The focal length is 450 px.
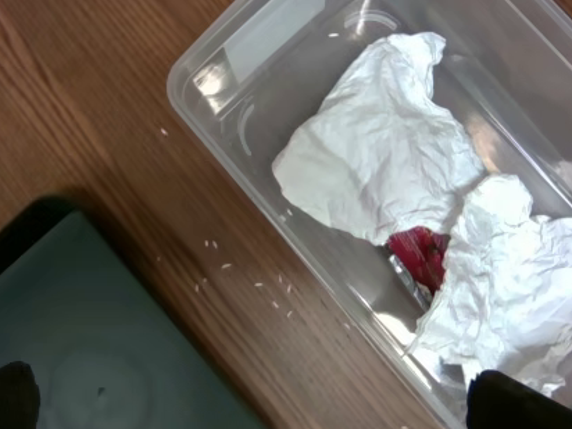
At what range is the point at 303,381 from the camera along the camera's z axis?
342mm

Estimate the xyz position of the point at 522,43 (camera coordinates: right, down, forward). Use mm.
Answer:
(147, -106, 292)

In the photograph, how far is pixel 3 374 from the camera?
0.080 meters

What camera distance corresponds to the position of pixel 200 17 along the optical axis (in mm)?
355

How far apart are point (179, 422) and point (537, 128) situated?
34.6 cm

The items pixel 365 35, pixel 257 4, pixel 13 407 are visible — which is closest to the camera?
pixel 13 407

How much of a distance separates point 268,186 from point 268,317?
100 mm

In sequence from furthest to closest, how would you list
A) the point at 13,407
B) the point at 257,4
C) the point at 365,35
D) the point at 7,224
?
the point at 365,35
the point at 7,224
the point at 257,4
the point at 13,407

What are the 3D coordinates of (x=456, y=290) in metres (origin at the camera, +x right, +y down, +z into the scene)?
(0.104, 0.047, 0.281)

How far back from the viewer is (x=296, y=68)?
0.345 meters

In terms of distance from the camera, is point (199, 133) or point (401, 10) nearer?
point (199, 133)

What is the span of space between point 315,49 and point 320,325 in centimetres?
20.9

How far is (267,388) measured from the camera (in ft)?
1.122

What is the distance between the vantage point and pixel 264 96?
34.5 centimetres

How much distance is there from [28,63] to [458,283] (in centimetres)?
36.2

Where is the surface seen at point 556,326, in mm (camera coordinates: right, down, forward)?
(193, 81, 332)

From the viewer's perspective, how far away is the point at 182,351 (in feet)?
1.119

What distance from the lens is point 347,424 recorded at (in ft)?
1.119

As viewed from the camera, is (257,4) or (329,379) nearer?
(257,4)

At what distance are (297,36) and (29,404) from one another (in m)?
0.302

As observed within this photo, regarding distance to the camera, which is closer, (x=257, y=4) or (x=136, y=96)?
(x=257, y=4)

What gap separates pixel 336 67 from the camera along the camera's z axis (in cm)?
34.6

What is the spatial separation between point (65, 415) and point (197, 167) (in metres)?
0.223
